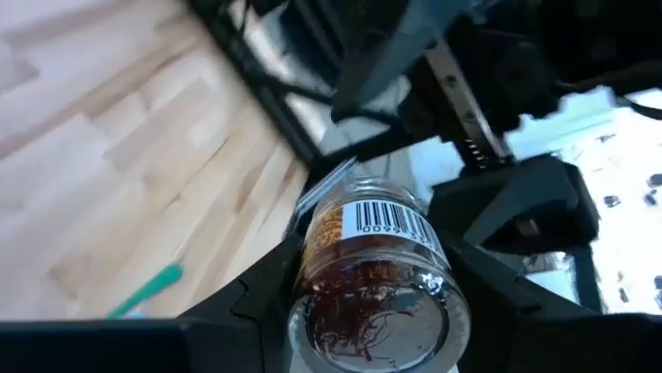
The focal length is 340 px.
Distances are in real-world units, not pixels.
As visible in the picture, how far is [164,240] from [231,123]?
0.761 feet

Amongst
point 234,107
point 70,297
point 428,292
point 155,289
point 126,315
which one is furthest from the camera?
point 234,107

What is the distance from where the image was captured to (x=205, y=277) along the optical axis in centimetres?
41.9

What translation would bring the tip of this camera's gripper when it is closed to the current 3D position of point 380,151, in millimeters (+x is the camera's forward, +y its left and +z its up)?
(533, -79, 92)

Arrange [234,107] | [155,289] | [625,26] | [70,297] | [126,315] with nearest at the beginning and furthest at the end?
1. [625,26]
2. [70,297]
3. [126,315]
4. [155,289]
5. [234,107]

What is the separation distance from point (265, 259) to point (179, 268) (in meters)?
0.355

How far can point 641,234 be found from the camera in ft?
12.244

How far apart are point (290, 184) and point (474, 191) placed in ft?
1.669

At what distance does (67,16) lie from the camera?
36.5 centimetres

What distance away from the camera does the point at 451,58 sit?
6.08 inches

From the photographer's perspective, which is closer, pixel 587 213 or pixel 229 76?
pixel 587 213

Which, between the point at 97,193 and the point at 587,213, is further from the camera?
the point at 97,193

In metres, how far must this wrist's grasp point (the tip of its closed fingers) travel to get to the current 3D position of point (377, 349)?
0.039

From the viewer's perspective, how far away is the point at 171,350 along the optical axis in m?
0.036

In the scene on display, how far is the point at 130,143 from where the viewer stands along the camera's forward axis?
15.14 inches

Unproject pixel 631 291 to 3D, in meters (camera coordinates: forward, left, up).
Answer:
(3.892, -3.495, -1.194)

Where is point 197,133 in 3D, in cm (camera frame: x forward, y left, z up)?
(47.6, 19.5, 8.1)

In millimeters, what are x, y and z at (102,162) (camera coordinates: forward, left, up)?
(352, 245, 29)

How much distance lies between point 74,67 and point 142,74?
7.9 centimetres

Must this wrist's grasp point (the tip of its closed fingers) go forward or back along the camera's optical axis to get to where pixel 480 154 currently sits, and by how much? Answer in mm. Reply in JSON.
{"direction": "forward", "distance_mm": 62}

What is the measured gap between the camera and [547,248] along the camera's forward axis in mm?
172

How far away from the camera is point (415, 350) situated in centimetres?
7.4

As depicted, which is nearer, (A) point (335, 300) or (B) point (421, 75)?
(A) point (335, 300)

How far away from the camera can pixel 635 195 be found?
12.049 feet

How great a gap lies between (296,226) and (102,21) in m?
0.405

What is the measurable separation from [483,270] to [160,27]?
548 mm

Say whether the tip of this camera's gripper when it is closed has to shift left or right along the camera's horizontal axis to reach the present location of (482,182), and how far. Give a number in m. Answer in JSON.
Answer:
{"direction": "right", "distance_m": 0.059}
